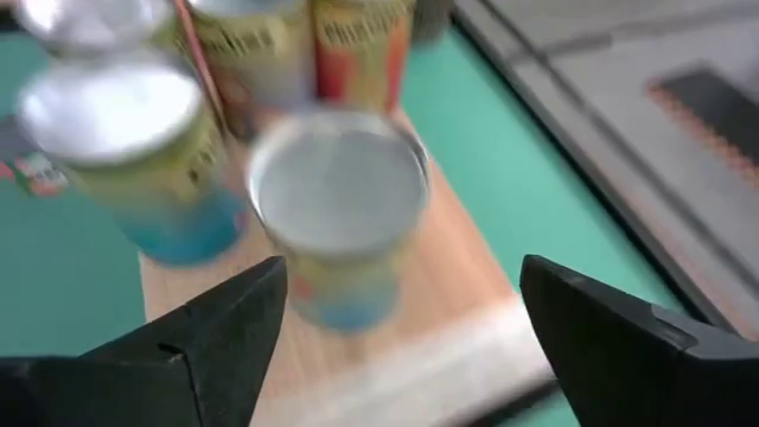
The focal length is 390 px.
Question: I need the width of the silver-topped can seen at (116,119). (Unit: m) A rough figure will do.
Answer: 0.06 m

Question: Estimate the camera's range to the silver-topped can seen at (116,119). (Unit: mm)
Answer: 150 mm

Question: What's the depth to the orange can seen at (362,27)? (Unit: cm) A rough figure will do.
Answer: 22 cm

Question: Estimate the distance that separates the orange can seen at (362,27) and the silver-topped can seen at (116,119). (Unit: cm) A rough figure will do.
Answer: 13 cm

